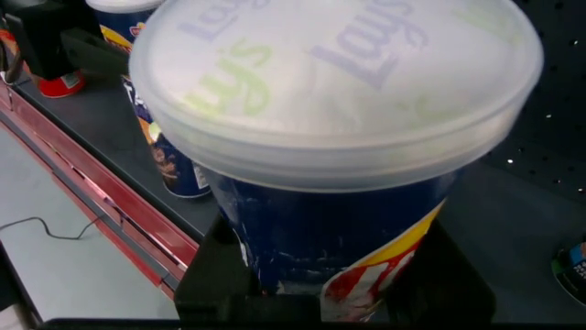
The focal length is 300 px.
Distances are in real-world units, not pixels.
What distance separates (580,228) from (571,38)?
0.617 ft

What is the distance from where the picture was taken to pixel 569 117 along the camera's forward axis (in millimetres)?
290

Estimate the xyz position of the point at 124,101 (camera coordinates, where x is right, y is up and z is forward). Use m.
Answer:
(-0.247, 0.096, 0.444)

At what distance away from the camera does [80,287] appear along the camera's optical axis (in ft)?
3.76

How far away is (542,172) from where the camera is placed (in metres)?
0.33

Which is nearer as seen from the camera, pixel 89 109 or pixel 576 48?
pixel 576 48

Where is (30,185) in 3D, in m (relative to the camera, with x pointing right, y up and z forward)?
(-1.245, -0.095, 1.427)

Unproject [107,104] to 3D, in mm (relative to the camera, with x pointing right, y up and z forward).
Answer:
(-270, 91, 440)

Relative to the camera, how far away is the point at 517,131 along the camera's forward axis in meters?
0.33

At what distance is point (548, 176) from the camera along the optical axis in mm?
329

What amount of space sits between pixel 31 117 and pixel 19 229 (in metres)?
1.21

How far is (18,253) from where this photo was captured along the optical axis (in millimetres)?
1233

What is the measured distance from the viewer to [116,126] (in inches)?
16.08

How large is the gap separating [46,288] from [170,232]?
4.056 feet

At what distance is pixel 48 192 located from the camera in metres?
1.40

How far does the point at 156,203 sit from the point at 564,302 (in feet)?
1.30

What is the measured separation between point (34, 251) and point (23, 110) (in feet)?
3.62

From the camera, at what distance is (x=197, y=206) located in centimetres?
32.2

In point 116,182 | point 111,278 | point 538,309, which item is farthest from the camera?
point 111,278

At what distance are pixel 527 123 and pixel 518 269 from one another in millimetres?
152

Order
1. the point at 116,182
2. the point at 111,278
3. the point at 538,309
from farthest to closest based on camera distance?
the point at 111,278 → the point at 116,182 → the point at 538,309

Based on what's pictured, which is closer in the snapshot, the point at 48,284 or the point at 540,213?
the point at 540,213

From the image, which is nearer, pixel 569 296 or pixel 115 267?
pixel 569 296
